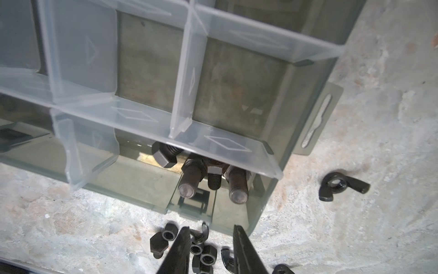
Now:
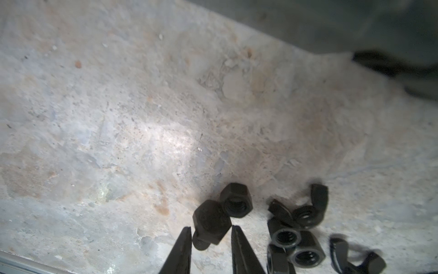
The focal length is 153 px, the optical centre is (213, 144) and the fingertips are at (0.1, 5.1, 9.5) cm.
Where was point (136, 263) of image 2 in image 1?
[127, 270]
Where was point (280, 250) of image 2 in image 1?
[196, 257]
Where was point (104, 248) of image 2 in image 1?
[108, 262]
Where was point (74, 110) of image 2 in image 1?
[93, 195]
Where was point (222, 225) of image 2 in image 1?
[162, 245]
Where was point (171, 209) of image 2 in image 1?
[142, 237]
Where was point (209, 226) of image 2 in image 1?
[155, 245]
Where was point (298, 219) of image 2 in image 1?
[197, 239]
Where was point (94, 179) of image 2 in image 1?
[102, 223]
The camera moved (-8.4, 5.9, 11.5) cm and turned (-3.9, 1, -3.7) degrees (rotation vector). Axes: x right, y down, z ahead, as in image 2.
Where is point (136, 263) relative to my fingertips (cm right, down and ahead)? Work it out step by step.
Match in image 1: (127, 270)
Lens distortion: small
Corrected for the turn = (127, 270) rotated by (3.9, -1, 3.7) degrees = (121, 249)
Disparity in x = 121 - 136 = -15 px
Pixels from centre = 121 - 213 = -92 px
Depth = (focal length * move right - pixels from centre * move ahead) / disparity = (153 * (-8.4) - (-92) * 11.5) / (-15) = (-1285.2 - (-1058)) / (-15) = -227.2 / (-15) = 15.1 cm
Right of the camera: about -7.6 cm
Down from the camera: about 11.0 cm
From the fingertips = (right, down, depth) - fingertips = (-7.6, 11.0, 15.1) - (0.1, 5.1, 9.5) = (-7.7, 5.9, 5.6) cm
Would the fingertips close on that exact spot? no
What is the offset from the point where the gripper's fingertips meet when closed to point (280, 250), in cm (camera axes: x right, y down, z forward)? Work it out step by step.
Match in image 1: (196, 257)
Lens distortion: small
Corrected for the turn = (196, 257) rotated by (3.9, -1, 3.7) degrees = (188, 241)
Disparity in x = 188 - 280 = -92 px
Pixels from centre = 188 - 213 = -25 px
Depth = (focal length * move right - pixels from centre * move ahead) / disparity = (153 * (-8.4) - (-25) * 11.5) / (-92) = (-1285.2 - (-287.5)) / (-92) = -997.7 / (-92) = 10.8 cm
Right of the camera: about 4.8 cm
Down from the camera: about 7.0 cm
From the fingertips = (right, down, depth) - fingertips = (4.8, 7.0, 10.8) - (0.1, 5.1, 9.5) = (4.7, 1.9, 1.3) cm
Would the fingertips close on that exact spot? no
